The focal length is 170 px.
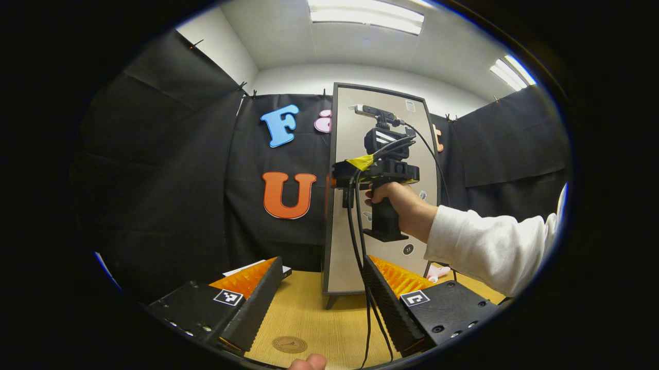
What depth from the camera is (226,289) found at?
0.239ft

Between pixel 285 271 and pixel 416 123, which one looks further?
pixel 285 271

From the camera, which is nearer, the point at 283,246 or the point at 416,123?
the point at 416,123

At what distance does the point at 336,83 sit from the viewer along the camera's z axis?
1.662ft

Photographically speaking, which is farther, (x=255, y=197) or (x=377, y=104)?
(x=255, y=197)

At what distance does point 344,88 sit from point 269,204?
0.729 m

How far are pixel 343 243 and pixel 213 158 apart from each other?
81.0 centimetres

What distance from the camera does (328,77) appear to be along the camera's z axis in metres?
1.360

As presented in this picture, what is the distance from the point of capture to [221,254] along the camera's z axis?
712mm

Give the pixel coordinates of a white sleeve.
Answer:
(489, 246)

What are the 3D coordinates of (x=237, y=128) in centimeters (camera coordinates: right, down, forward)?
(-57.6, -41.5, 87.3)

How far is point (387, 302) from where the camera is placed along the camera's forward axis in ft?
0.247

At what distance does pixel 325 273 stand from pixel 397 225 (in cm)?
30.4

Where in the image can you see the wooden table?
(329, 321)

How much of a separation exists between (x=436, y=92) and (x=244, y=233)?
2.262 m

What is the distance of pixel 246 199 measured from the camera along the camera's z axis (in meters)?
0.829

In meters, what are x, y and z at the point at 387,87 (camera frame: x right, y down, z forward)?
(0.578, -1.095, 1.259)

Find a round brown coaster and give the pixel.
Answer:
[289,344]

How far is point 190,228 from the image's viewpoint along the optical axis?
0.581 metres

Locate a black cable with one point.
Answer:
[362,241]

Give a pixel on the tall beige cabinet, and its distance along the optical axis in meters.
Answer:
(351, 133), 0.474 meters

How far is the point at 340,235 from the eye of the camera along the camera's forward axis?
1.439 feet
